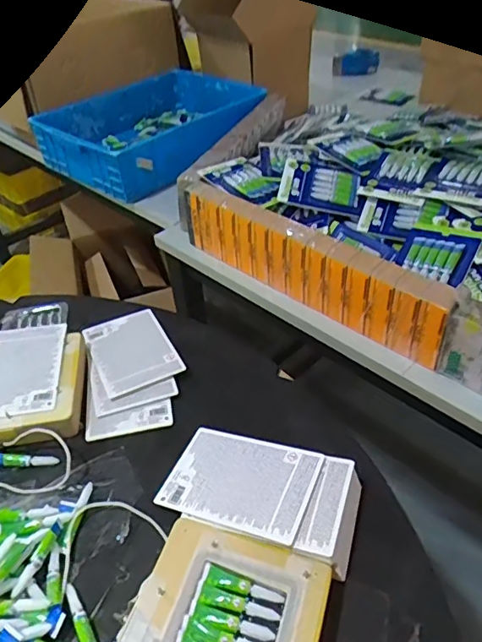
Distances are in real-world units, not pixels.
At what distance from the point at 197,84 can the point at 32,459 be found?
1174mm

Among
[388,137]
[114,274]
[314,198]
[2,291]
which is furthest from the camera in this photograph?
[2,291]

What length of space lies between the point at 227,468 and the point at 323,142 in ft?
2.39

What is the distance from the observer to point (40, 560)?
1.761 feet

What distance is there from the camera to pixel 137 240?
169.0 centimetres

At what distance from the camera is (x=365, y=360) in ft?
2.49

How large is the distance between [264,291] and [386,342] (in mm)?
236

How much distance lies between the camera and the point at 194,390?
2.380 ft

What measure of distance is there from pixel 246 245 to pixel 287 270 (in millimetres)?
90

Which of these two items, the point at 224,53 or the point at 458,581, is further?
the point at 224,53

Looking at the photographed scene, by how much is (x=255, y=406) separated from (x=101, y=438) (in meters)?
0.21

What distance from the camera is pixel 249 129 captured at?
3.816 ft

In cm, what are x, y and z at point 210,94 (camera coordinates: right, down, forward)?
(-8.6, -63.1, 142.5)

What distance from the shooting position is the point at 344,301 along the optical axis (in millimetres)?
775

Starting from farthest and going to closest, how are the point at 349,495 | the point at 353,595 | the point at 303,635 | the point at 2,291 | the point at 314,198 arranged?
the point at 2,291
the point at 314,198
the point at 349,495
the point at 353,595
the point at 303,635

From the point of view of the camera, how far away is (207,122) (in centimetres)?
119.4

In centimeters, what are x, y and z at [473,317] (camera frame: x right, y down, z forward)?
(29.2, -0.5, 64.2)

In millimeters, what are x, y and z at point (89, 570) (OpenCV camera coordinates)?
(-161, 265, 544)

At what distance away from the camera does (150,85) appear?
4.757ft

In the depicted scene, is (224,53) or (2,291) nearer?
(224,53)

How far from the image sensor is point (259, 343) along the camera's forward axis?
1.45m

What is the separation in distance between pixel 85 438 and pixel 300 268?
40.2 cm

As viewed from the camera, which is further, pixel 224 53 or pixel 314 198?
pixel 224 53
